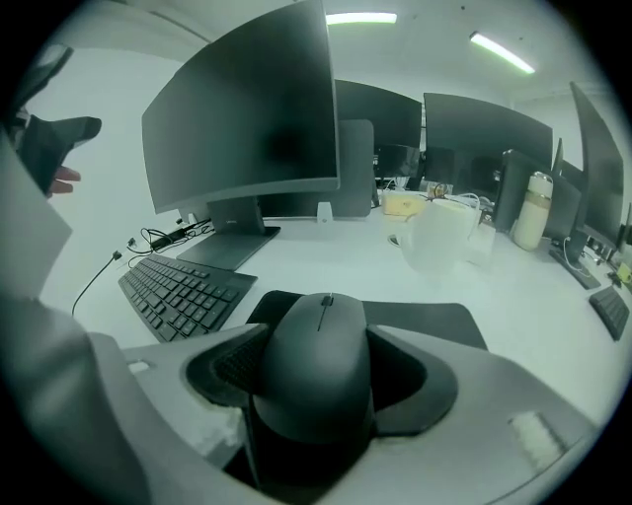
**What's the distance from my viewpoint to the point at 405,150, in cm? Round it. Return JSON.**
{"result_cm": 52}

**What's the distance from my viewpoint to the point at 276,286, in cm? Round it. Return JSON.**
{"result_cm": 20}

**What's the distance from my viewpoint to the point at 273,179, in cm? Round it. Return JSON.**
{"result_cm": 19}

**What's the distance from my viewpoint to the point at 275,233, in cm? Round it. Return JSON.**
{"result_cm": 35}

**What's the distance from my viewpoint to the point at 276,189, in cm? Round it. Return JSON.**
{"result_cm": 19}

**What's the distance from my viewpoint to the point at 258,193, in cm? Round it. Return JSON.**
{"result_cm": 20}

